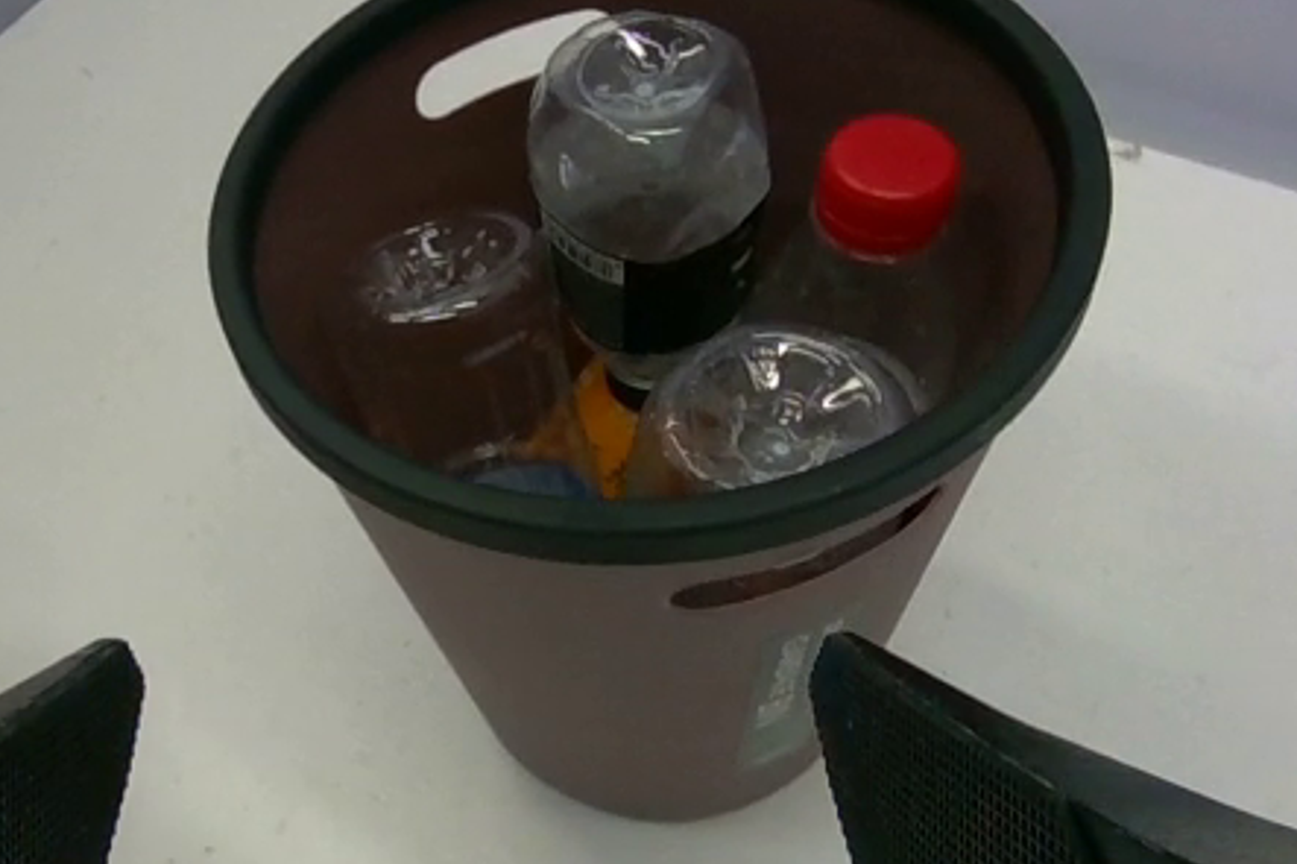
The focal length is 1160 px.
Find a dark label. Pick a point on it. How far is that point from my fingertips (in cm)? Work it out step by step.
Where the fingertips would meet: at (475, 640), depth ~ 14.9 cm
Dark label: at (663, 303), depth ~ 31.1 cm
Forward = object depth - fingertip depth = 31.1 - 14.9 = 16.2 cm
Right of the fingertips ~ 4.9 cm
Down from the fingertips ~ -7.1 cm
Total distance = sqrt(forward**2 + right**2 + down**2) = sqrt(16.2**2 + 4.9**2 + (-7.1)**2) = 18.4 cm
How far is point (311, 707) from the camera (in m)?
0.469
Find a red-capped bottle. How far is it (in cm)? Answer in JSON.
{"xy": [888, 188], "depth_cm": 26.2}
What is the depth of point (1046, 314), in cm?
21.6
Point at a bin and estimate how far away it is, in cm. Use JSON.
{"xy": [651, 528], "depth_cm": 20.7}
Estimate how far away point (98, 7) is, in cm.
74.9
